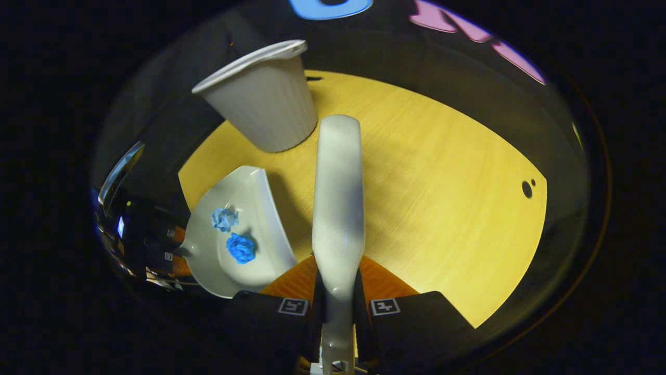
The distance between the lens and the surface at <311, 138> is 28 cm.
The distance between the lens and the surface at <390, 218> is 21 cm.
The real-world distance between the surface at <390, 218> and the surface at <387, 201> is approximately 3 cm.
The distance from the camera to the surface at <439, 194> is 21 cm.
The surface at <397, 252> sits 19 cm from the camera.
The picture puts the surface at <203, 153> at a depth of 33 cm.
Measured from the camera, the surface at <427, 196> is 21 cm away.
